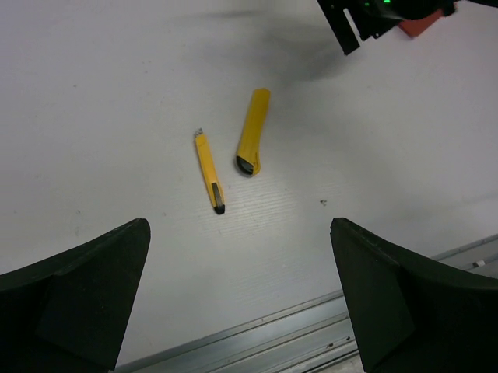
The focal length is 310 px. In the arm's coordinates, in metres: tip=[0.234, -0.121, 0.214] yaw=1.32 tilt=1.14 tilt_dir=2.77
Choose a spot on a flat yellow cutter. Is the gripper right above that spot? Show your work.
Flat yellow cutter: pixel (253, 132)
Spot straight below the gripper: (200, 248)
Offset right in the picture: about 0.061 m
Offset up in the picture: about 0.147 m
Picture right, in the arm's axes = (cos(yaw), sin(yaw)) = (cos(1.32), sin(1.32)) = (0.248, 0.969)
Picture up, in the arm's axes = (-sin(yaw), cos(yaw)) = (-0.969, 0.248)
Move = offset right * picture right + offset up * picture up = 0.061 * (0.248, 0.969) + 0.147 * (-0.969, 0.248) = (-0.127, 0.096) m
New position = tip + move = (0.234, -0.121) + (-0.127, 0.096) = (0.107, -0.025) m
Distance to move = sqrt((-0.127)^2 + 0.096^2) = 0.159 m
Lined up (within 0.02 m)? 0.159 >= 0.02, so no
